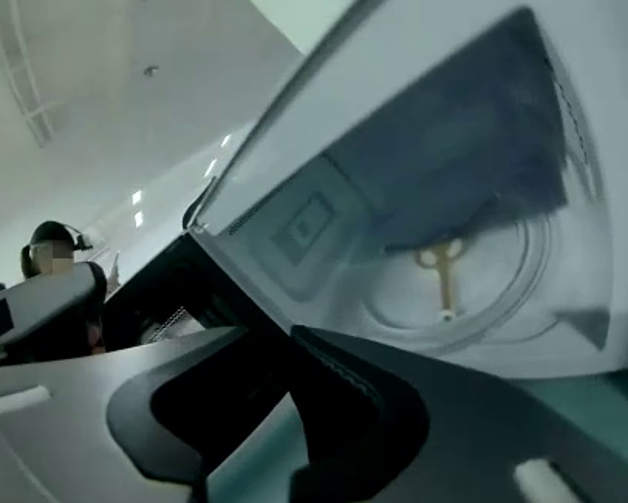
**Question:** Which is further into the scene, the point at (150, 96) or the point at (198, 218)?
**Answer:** Probably the point at (150, 96).

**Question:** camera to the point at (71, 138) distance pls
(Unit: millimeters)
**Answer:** Estimated at 1666 millimeters.

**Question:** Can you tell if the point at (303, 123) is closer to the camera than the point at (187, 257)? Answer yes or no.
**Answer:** yes

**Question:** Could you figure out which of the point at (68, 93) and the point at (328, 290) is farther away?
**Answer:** That's the point at (68, 93).

